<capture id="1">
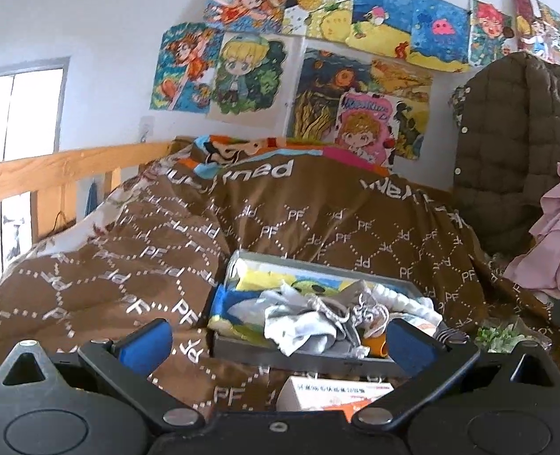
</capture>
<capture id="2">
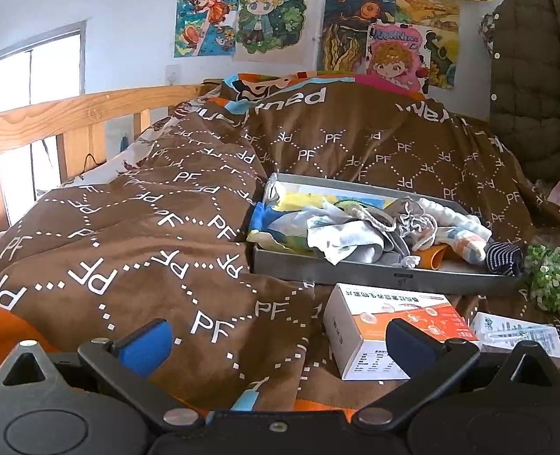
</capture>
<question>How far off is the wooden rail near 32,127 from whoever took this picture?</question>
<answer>35.5 cm</answer>
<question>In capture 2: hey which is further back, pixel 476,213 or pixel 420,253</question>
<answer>pixel 476,213</answer>
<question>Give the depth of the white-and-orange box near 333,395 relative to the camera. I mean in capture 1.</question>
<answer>28.9 cm</answer>
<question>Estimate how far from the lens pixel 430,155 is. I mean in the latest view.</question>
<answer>66.8 cm</answer>
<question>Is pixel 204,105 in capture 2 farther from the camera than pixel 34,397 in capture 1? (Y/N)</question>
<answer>Y</answer>
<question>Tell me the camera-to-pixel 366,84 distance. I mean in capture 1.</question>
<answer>116.0 cm</answer>
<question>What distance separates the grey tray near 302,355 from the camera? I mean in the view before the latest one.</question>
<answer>36.4 cm</answer>
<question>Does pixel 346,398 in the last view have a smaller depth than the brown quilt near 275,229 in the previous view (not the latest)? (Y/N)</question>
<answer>Y</answer>
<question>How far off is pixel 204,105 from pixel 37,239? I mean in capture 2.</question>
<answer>73.3 cm</answer>
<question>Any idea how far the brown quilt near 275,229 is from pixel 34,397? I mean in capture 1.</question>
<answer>62.9 cm</answer>
